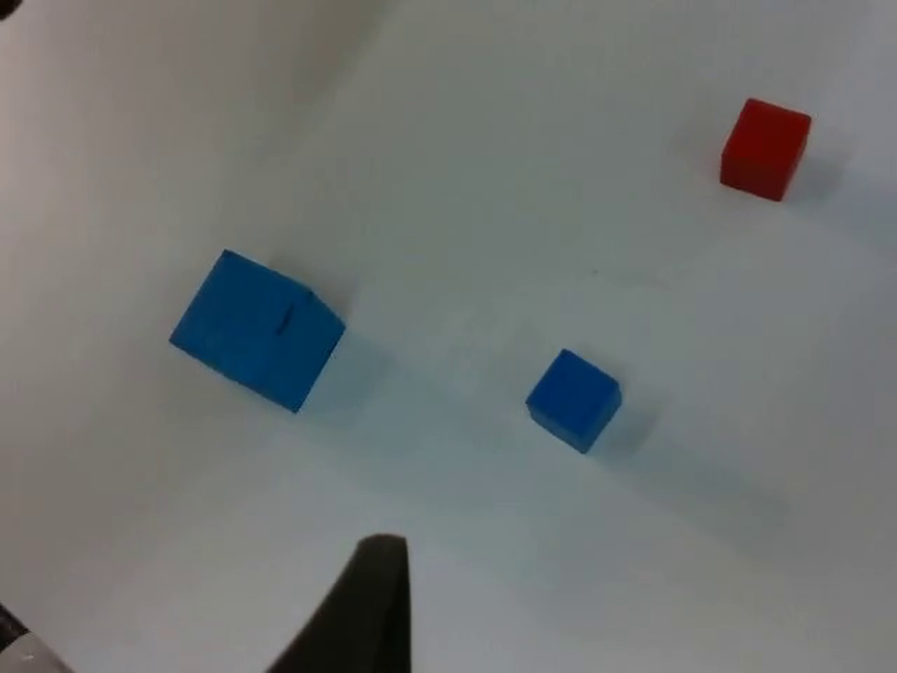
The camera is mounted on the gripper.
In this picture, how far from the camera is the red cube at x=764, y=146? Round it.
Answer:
The red cube at x=764, y=146 is at a depth of 0.38 meters.
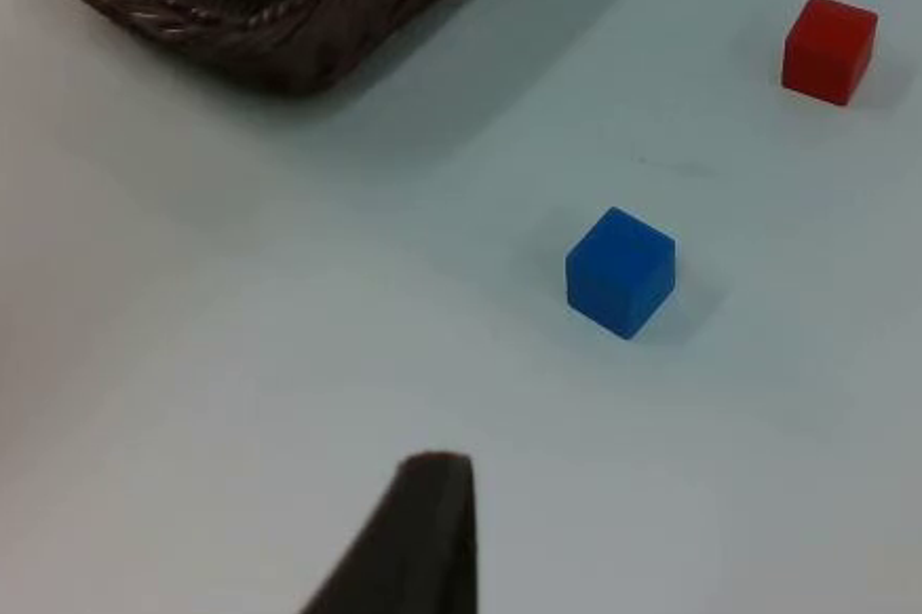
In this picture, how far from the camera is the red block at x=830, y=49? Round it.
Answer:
The red block at x=830, y=49 is at a depth of 0.52 meters.
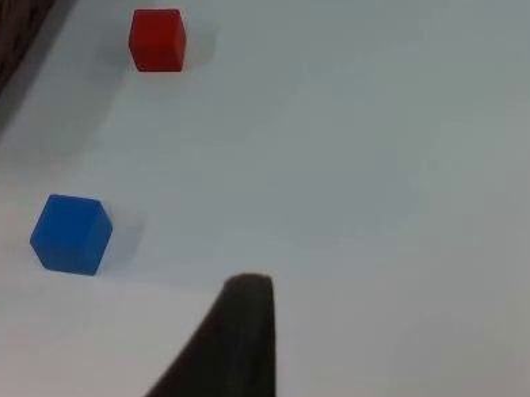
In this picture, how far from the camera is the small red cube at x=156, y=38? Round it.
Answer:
The small red cube at x=156, y=38 is at a depth of 0.52 meters.
